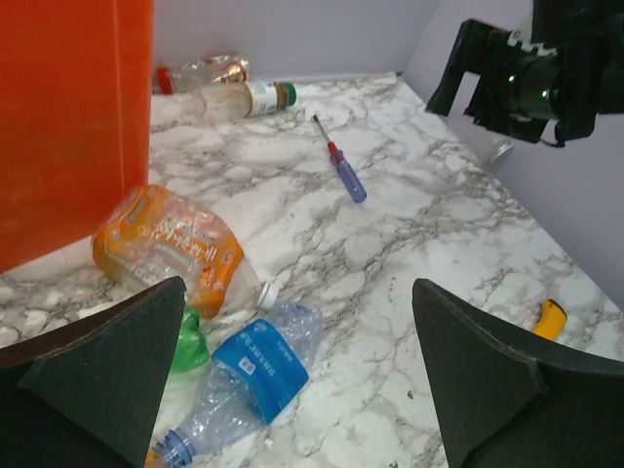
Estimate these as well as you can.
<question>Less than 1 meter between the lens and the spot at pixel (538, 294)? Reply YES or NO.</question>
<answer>YES</answer>
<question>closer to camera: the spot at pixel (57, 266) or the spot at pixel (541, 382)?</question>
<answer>spot at pixel (541, 382)</answer>
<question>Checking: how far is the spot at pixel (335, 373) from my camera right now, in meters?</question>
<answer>0.428</answer>
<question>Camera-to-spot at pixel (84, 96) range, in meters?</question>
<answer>0.302</answer>
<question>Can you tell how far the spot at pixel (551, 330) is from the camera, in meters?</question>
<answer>0.542</answer>
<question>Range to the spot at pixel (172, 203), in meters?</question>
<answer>0.433</answer>
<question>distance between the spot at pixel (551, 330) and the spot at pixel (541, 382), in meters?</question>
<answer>0.573</answer>
